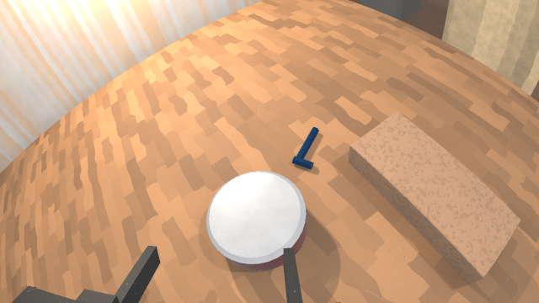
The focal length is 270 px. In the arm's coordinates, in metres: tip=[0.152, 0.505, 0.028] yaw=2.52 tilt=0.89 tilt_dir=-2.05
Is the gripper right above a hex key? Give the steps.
Hex key: at (305, 150)
Going straight down, the gripper lands at: (269, 291)
Gap right in the picture ≈ 0.043 m
Gap up in the picture ≈ 0.137 m
Picture right, in the arm's axes = (cos(yaw), sin(yaw)) = (cos(2.52), sin(2.52)) = (-0.813, 0.582)
Picture up, in the arm's axes = (-sin(yaw), cos(yaw)) = (-0.582, -0.813)
Move = gap right · picture right + gap up · picture up = 0.043 · (-0.813, 0.582) + 0.137 · (-0.582, -0.813) = (-0.115, -0.086) m
Goal = tip + move = (0.152, 0.505) + (-0.115, -0.086) = (0.037, 0.419) m
Distance to move = √((-0.115)² + (-0.086)²) = 0.144 m
Lined up (within 0.02 m)? 0.144 ≥ 0.02, so no
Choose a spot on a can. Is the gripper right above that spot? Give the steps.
Can: at (257, 220)
Going straight down, the gripper lands at: (269, 291)
Gap right in the picture ≈ -0.001 m
Gap up in the picture ≈ 0.053 m
Picture right, in the arm's axes = (cos(yaw), sin(yaw)) = (cos(2.52), sin(2.52)) = (-0.813, 0.582)
Picture up, in the arm's axes = (-sin(yaw), cos(yaw)) = (-0.582, -0.813)
Move = gap right · picture right + gap up · picture up = -0.001 · (-0.813, 0.582) + 0.053 · (-0.582, -0.813) = (-0.030, -0.044) m
Goal = tip + move = (0.152, 0.505) + (-0.030, -0.044) = (0.122, 0.461) m
Distance to move = √((-0.030)² + (-0.044)²) = 0.053 m
Lined up (within 0.02 m)? 0.053 ≥ 0.02, so no
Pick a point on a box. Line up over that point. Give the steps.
Box: at (435, 195)
Going straight down, the gripper lands at: (269, 291)
Gap right in the picture ≈ 0.150 m
Gap up in the picture ≈ 0.053 m
Picture right, in the arm's axes = (cos(yaw), sin(yaw)) = (cos(2.52), sin(2.52)) = (-0.813, 0.582)
Picture up, in the arm's axes = (-sin(yaw), cos(yaw)) = (-0.582, -0.813)
Move = gap right · picture right + gap up · picture up = 0.150 · (-0.813, 0.582) + 0.053 · (-0.582, -0.813) = (-0.153, 0.044) m
Goal = tip + move = (0.152, 0.505) + (-0.153, 0.044) = (-0.001, 0.549) m
Distance to move = √((-0.153)² + 0.044²) = 0.159 m
Already lined up (within 0.02 m)? 0.159 ≥ 0.02, so no
